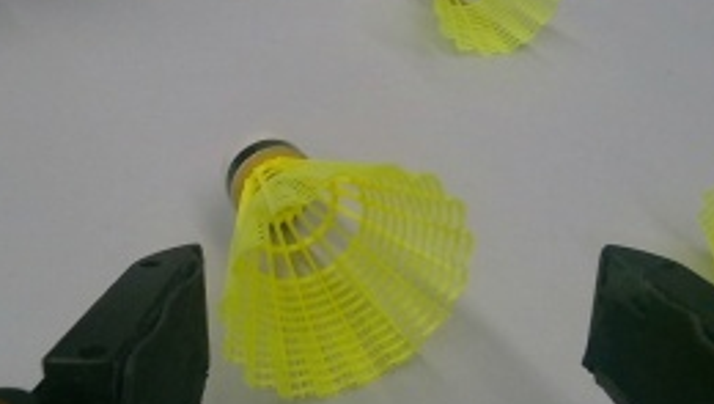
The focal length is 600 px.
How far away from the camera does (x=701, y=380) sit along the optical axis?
7.3cm

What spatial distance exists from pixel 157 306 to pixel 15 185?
0.143 m

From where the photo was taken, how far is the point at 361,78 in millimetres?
255

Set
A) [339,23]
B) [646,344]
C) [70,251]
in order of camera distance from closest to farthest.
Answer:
[646,344], [70,251], [339,23]

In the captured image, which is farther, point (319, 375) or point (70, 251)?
point (70, 251)

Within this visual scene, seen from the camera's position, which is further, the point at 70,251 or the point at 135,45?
the point at 135,45

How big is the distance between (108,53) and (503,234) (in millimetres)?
173

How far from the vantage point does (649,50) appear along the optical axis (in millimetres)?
300

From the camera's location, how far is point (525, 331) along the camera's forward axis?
0.573 feet

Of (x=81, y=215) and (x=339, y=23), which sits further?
(x=339, y=23)

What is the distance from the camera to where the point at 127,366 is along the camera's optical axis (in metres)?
0.065

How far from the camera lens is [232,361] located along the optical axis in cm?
15.7

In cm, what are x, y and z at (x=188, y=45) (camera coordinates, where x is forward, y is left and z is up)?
(25.7, 7.2, 6.6)

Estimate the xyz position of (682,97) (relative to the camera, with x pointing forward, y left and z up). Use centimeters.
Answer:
(27.4, -14.6, 4.7)

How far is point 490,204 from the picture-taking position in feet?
0.690

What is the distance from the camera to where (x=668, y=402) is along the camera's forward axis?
0.079 meters

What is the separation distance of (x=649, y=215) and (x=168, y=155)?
0.565 feet

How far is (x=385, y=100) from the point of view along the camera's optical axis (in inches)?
9.66

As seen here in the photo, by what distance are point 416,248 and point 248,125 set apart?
0.087 m

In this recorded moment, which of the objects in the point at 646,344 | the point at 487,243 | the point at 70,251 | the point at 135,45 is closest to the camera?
the point at 646,344

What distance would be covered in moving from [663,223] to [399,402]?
0.403 feet

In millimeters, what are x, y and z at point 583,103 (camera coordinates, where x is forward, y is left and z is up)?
(261, -97, 42)

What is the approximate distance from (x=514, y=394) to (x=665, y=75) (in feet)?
0.644
